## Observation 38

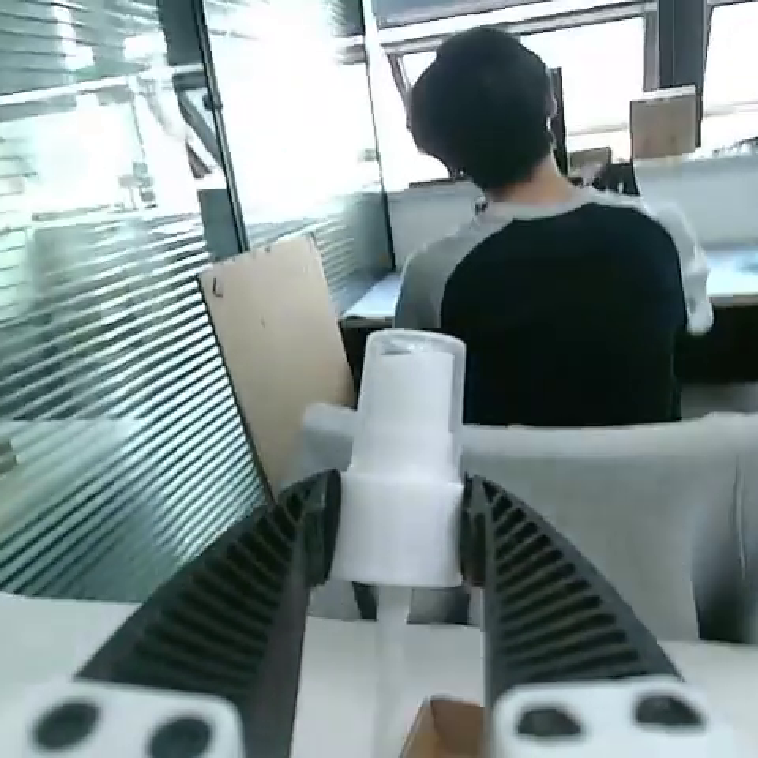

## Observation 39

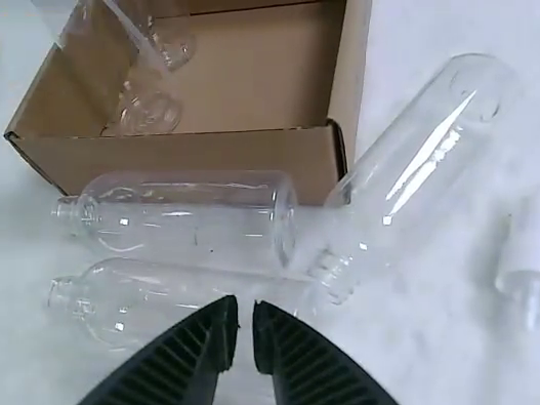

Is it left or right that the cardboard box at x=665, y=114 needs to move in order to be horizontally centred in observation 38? left
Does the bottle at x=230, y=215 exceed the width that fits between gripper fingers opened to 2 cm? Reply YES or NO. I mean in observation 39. YES
